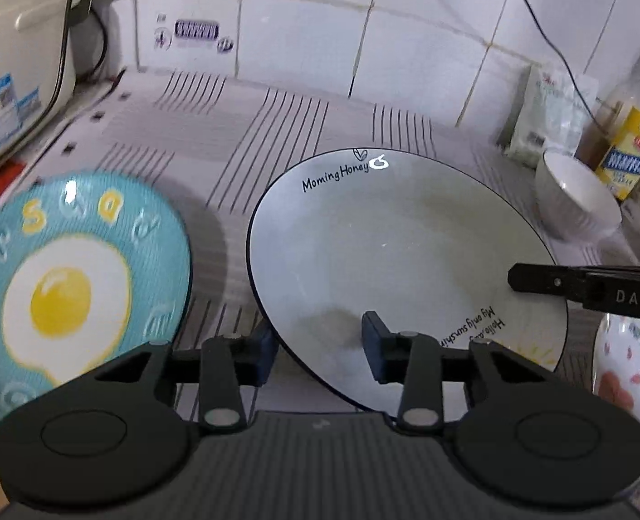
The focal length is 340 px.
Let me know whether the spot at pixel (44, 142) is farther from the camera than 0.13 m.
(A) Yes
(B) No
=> A
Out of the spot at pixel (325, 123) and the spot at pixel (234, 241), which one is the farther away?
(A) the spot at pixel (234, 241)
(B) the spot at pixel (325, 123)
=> B
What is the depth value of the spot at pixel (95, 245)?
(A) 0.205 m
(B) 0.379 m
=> A
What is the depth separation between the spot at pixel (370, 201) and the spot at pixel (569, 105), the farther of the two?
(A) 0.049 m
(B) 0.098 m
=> B
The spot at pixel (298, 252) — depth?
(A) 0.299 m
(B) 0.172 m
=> B
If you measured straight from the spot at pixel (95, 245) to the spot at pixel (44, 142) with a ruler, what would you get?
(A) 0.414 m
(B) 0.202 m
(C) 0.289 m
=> B
